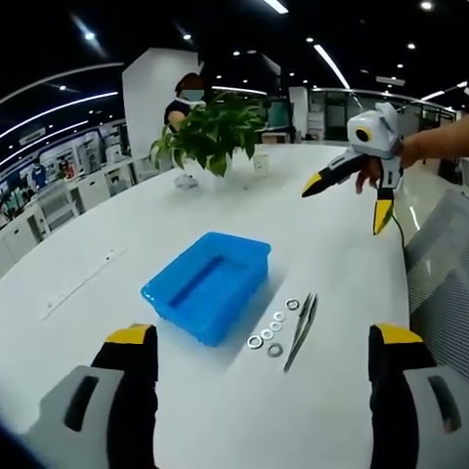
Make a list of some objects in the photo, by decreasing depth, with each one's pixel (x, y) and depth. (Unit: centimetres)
white cabinet: [93, 191]; 184.4 cm
green potted plant: [211, 133]; 52.4 cm
blue plastic tray: [207, 287]; 30.8 cm
metal washer: [292, 304]; 27.4 cm
metal tweezers: [307, 313]; 25.9 cm
metal washer: [254, 342]; 22.7 cm
metal washer: [275, 350]; 21.5 cm

